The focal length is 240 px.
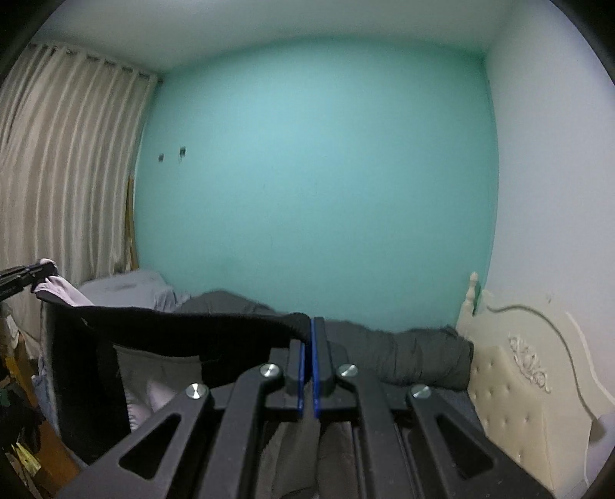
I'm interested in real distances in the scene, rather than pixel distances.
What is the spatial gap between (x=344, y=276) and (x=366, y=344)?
16.67 inches

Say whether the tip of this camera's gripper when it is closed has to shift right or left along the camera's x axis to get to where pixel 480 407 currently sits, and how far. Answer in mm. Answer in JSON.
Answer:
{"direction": "right", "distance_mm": 795}

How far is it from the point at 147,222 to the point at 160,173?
1.457ft

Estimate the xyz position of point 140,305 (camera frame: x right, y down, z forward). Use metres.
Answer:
(-1.122, 0.285, 1.295)

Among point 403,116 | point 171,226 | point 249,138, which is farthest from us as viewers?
point 171,226

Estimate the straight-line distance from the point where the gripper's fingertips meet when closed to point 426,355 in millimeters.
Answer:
1134

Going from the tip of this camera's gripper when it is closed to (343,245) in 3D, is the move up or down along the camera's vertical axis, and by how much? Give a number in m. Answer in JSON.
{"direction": "up", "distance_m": 0.144}

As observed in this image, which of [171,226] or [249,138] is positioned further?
[171,226]

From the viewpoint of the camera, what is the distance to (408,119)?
1136 millimetres

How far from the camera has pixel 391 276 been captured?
131.8 centimetres

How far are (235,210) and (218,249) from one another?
0.983 ft

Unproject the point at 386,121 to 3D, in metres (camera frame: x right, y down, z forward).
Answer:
(0.478, -0.854, 1.173)

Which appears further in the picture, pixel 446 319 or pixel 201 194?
pixel 201 194

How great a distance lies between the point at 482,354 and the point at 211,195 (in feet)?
6.259

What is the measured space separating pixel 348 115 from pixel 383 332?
1303 mm

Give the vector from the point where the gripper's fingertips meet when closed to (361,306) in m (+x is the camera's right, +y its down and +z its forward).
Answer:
(0.326, 0.225, 1.260)

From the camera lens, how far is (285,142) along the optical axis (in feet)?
4.410

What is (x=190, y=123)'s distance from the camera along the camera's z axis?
1479 mm

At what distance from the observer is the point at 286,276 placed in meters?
1.482

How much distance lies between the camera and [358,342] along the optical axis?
1180mm

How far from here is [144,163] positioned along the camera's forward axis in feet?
5.404

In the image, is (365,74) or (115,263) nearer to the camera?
(365,74)

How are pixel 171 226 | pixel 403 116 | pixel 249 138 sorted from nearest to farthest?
pixel 403 116 < pixel 249 138 < pixel 171 226

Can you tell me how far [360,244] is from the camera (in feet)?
4.387

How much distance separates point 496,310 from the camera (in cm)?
84.5

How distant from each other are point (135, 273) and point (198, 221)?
0.756m

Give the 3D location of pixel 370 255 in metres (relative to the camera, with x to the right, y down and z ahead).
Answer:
(0.368, -0.049, 1.332)
